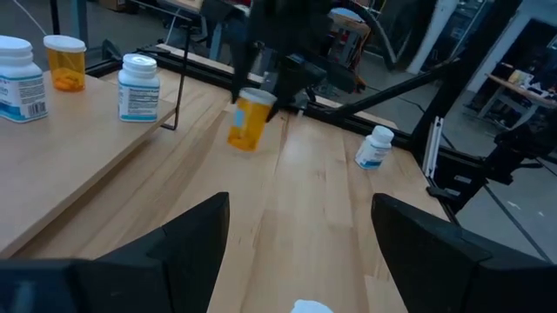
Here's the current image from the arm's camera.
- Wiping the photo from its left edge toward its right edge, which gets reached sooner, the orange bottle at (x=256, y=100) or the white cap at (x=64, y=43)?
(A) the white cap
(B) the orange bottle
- A
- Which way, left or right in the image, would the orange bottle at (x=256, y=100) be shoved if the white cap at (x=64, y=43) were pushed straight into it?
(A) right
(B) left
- A
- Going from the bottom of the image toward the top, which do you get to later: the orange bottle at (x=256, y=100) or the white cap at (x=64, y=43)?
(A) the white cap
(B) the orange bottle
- A
